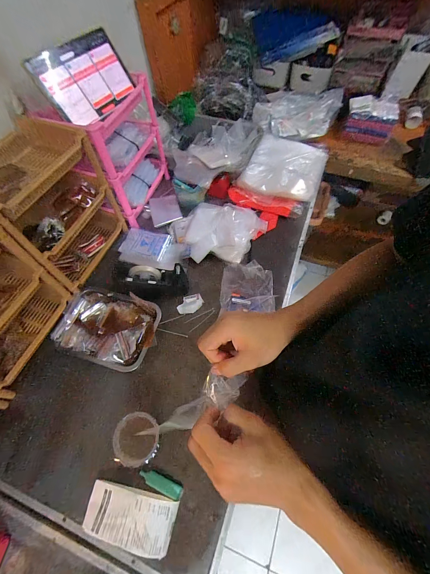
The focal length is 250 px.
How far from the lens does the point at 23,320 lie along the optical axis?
2.259ft

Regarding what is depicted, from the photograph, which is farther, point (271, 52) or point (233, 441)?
point (271, 52)

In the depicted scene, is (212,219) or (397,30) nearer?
(212,219)

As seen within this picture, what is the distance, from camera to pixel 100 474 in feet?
1.807

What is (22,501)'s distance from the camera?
527 mm

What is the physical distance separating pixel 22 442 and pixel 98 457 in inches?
7.16

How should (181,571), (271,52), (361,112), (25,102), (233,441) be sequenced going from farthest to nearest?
(271,52)
(361,112)
(25,102)
(181,571)
(233,441)

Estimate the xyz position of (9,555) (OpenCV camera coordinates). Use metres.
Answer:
(-0.401, 0.523, 0.488)

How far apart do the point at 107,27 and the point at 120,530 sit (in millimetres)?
1233

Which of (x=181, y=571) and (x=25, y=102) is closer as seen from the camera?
(x=181, y=571)

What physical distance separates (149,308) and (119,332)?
9.8 centimetres

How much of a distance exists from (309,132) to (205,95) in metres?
0.452

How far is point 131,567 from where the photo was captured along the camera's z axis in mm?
475

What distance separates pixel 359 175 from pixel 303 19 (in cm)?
70.5

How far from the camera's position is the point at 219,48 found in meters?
1.140

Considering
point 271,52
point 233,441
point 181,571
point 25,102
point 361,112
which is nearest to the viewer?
point 233,441

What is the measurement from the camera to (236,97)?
100.9cm

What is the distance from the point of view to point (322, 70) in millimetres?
1208

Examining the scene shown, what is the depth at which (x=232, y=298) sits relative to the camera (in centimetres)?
67.9

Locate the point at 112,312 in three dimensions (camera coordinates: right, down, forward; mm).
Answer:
(-285, 70, 695)

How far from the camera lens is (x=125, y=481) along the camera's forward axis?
0.537m

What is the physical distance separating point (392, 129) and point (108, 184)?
1162 millimetres

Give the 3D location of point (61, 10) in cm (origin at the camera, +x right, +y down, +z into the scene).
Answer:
(-41.9, -75.4, 68.4)
